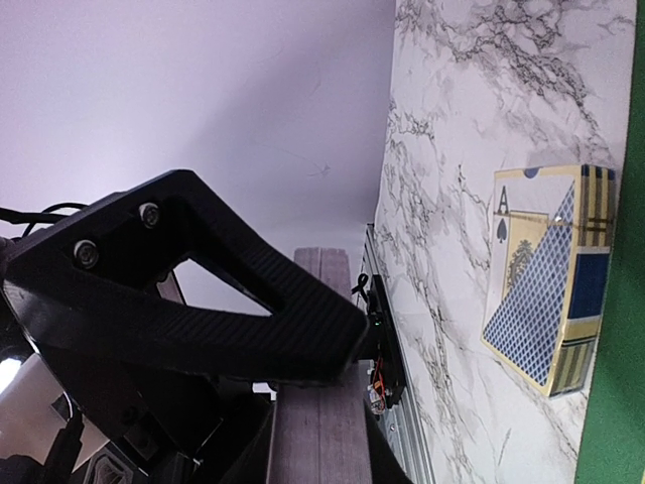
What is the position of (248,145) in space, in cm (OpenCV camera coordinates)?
(-10.5, -14.9, 53.1)

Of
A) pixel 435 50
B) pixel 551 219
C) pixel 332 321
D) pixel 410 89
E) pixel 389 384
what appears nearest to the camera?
pixel 332 321

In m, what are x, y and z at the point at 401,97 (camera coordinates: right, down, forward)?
(0.106, -0.173, 0.389)

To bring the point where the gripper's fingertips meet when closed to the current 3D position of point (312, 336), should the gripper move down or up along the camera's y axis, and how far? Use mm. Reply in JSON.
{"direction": "up", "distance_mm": 35}

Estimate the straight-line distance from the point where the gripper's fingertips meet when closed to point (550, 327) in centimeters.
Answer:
9.3

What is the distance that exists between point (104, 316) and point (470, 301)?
8.77 inches

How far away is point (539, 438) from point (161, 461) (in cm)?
17.6

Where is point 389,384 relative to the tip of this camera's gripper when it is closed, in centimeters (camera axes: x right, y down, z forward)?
(9.0, 12.5, 29.9)

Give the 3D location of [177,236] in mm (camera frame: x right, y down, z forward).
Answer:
(-39, -1, 94)

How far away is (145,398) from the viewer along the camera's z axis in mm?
103

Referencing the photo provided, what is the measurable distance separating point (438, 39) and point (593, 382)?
28.3cm

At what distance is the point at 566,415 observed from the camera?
11.1 centimetres

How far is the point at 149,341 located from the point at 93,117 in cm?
59.4

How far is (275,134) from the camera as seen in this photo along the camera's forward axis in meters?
0.519

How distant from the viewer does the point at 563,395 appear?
105 millimetres

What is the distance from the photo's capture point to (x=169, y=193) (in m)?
0.092

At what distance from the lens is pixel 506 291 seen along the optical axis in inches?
5.70

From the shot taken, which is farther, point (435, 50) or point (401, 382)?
point (401, 382)

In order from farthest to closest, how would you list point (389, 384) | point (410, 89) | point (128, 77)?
point (128, 77), point (389, 384), point (410, 89)

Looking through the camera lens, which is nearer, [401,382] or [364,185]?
[401,382]

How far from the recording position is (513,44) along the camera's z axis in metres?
0.152

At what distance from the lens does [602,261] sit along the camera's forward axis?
0.098m

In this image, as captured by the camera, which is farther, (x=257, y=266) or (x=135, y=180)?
(x=135, y=180)

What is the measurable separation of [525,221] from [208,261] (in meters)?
0.127

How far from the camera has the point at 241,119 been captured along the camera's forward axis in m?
0.504

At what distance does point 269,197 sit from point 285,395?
53.4 centimetres

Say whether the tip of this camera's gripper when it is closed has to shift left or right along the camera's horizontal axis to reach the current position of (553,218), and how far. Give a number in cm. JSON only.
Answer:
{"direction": "right", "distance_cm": 9.1}
